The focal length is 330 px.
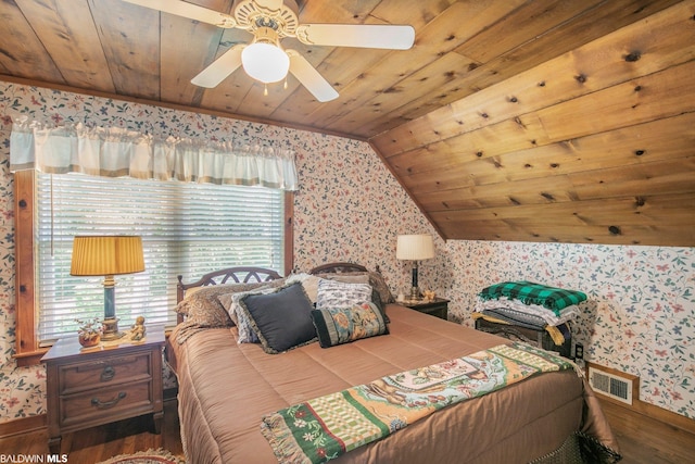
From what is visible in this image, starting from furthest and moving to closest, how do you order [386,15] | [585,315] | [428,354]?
[585,315] → [428,354] → [386,15]

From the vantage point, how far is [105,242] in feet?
6.69

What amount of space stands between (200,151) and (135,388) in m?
1.74

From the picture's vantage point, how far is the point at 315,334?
81.7 inches

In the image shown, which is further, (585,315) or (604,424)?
(585,315)

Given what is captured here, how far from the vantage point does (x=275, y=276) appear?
2.93m

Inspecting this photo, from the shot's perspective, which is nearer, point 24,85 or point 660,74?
point 660,74

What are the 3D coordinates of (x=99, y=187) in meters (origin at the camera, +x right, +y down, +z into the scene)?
(-1.80, -0.32, 2.39)

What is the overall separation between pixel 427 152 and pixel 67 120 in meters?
2.79

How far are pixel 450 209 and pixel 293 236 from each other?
5.47 ft

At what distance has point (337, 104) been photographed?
259 cm

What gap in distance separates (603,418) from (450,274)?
231 cm

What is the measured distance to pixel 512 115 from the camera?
2273 millimetres

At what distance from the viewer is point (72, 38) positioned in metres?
1.72

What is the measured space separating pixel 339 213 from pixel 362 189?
0.38 m

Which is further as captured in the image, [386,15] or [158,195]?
[158,195]

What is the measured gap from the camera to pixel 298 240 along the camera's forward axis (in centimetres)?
309

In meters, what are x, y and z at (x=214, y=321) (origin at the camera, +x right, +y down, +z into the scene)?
(-0.91, 0.61, 2.25)

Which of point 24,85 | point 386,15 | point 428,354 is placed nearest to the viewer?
point 386,15

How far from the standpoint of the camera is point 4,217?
7.03 ft

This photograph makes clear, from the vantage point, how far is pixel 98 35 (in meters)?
1.69

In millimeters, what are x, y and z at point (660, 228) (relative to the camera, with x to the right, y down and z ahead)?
(2140, -22, 2254)

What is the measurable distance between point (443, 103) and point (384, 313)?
1.67 meters
